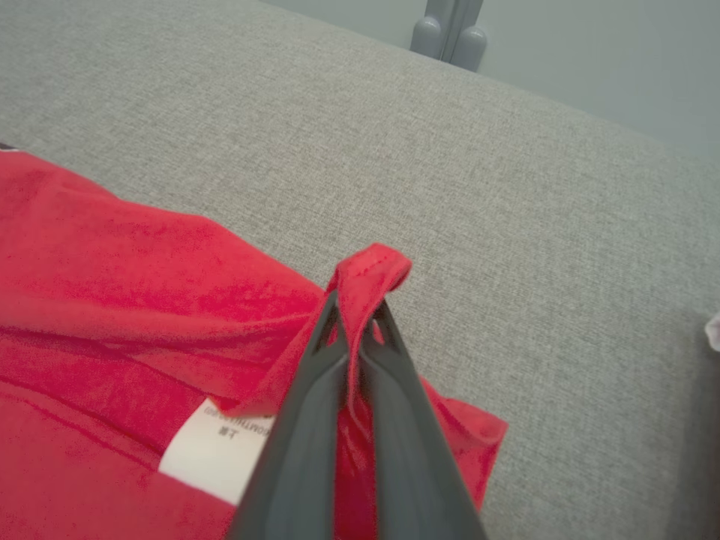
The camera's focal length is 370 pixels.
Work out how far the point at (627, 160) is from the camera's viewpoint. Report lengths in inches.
Roughly 8.7in.
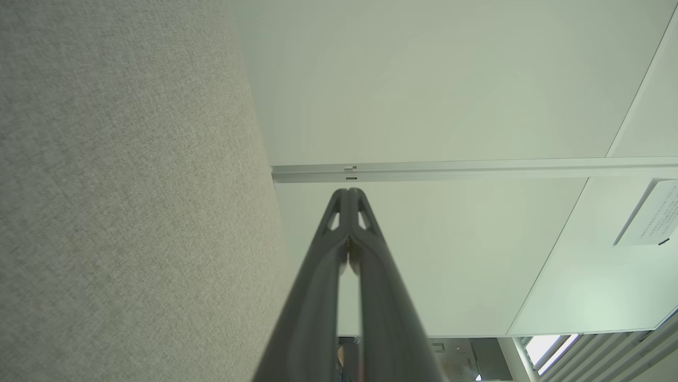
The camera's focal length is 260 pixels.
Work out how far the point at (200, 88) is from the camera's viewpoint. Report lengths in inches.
Roughly 9.0in.
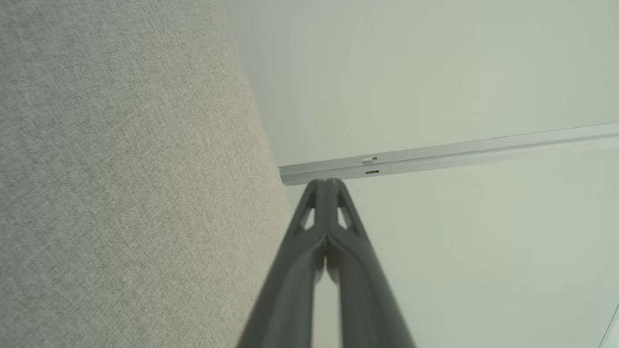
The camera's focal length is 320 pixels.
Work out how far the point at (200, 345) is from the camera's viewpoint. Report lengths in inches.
Roughly 9.0in.
